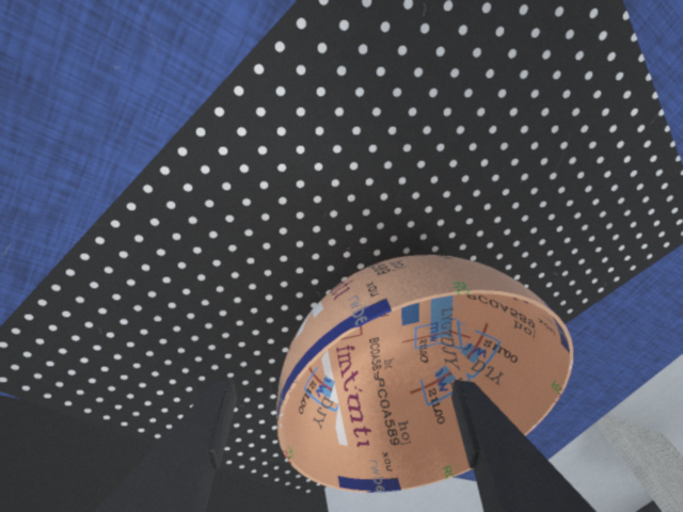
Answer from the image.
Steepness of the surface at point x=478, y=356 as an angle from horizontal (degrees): 54
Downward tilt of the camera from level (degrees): 54
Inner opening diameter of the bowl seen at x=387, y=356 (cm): 15.8
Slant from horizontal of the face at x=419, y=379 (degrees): 48
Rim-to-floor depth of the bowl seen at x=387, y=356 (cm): 6.9
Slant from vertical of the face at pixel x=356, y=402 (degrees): 38
